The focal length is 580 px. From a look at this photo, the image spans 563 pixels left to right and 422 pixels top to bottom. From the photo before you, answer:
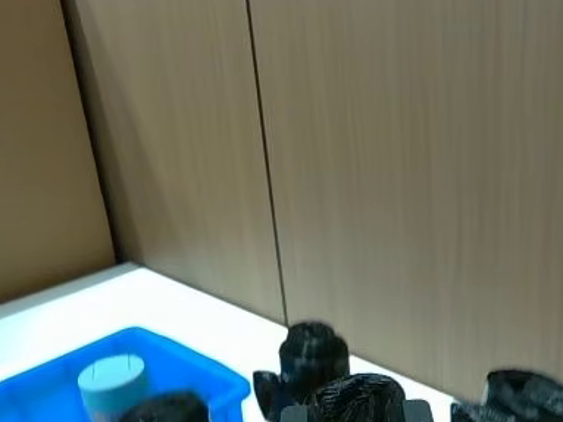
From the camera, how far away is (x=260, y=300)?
70.7 cm

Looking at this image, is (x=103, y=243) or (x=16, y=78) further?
(x=103, y=243)

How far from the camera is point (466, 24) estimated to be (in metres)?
0.41

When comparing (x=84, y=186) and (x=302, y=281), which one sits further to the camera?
(x=84, y=186)

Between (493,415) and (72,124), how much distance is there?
803 mm

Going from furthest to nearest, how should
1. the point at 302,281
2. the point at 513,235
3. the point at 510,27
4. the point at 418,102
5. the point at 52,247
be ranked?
1. the point at 52,247
2. the point at 302,281
3. the point at 418,102
4. the point at 513,235
5. the point at 510,27

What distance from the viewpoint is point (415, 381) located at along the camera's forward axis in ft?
1.77

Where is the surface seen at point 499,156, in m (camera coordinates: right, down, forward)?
(0.160, -0.040, 0.415)

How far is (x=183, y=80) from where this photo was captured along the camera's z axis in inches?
27.86

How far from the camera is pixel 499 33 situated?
39.3 cm

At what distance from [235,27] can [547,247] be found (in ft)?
1.25

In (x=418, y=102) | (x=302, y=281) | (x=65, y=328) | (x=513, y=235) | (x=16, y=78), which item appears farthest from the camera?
(x=16, y=78)

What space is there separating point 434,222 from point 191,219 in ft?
1.28

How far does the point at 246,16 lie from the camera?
1.944 ft

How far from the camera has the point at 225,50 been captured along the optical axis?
632mm

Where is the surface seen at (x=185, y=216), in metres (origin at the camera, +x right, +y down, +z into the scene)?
(-0.125, 0.009, 0.790)

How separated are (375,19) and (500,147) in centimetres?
15.0

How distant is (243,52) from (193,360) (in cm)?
31.5

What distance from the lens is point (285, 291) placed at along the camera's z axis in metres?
0.66

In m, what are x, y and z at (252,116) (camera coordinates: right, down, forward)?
(-0.030, -0.099, 0.626)

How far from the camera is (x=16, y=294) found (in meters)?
0.89

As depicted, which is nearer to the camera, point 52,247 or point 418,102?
point 418,102

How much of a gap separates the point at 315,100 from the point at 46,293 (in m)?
0.55
